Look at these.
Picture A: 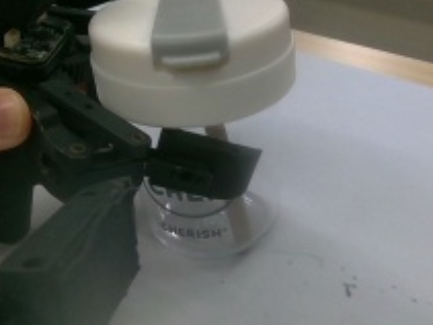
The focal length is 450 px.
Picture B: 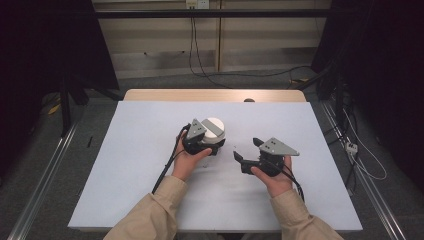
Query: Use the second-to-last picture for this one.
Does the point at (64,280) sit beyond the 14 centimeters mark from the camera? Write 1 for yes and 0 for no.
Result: 0
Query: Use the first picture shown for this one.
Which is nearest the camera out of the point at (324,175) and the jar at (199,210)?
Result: jar at (199,210)
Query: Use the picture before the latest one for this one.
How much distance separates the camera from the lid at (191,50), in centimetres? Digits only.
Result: 15.1
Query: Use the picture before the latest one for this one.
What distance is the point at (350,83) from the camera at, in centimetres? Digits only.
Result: 37.5
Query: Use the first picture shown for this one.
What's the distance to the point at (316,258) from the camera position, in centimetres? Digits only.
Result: 22.0
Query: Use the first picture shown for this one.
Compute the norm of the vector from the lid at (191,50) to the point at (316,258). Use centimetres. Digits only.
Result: 12.4
